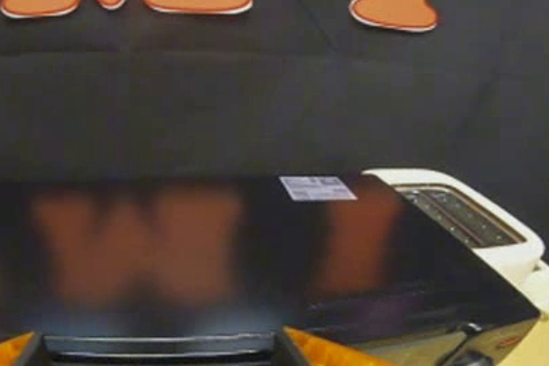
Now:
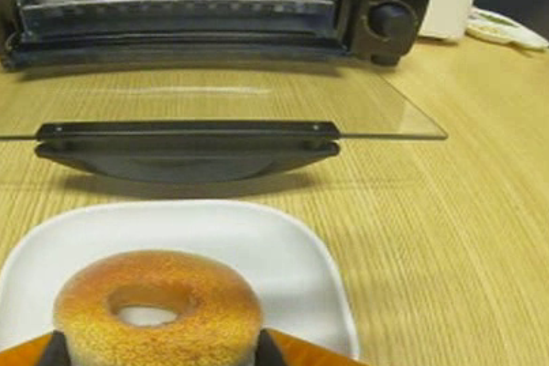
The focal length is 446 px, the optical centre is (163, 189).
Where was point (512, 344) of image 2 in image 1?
out of view
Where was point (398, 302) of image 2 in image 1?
out of view
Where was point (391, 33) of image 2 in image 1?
out of view
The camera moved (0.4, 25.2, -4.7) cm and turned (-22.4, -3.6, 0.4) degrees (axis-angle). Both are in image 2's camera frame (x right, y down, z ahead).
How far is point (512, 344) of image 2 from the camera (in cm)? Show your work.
Same point in image 1: out of view, so can't triangulate
Depth by eye ≈ 13.9 cm
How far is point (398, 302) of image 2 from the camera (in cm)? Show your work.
Same point in image 1: out of view, so can't triangulate
Depth by eye ≈ 16.9 cm
